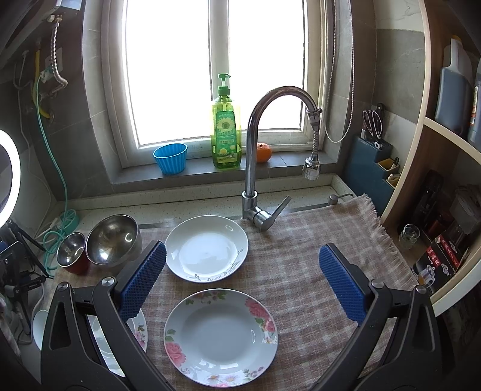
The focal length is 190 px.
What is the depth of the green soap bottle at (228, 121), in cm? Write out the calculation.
Physical size ~ 8.0 cm
Edge pixels: (211, 121), (240, 121)
Size in the image = 240 - 211 = 29 px
Depth = focal length * physical size / size in the image = 190 * 8.0 / 29 = 52.4 cm
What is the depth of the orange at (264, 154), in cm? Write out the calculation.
Physical size ~ 6.2 cm
Edge pixels: (264, 143), (264, 162)
Size in the image = 162 - 143 = 19 px
Depth = focal length * physical size / size in the image = 190 * 6.2 / 19 = 62.0 cm
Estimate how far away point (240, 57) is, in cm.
51.3
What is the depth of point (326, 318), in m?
0.253
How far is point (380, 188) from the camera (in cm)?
43.6
